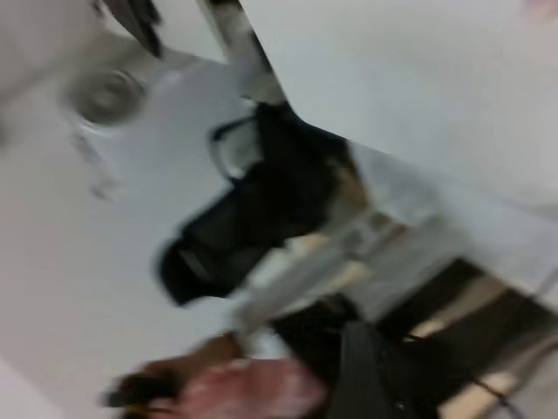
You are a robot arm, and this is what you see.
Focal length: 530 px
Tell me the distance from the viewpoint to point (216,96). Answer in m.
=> About 2.947 m.
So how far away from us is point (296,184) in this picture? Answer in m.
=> About 2.298 m.
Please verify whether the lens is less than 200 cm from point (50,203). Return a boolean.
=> False
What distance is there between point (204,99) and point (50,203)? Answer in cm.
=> About 107.4 cm.
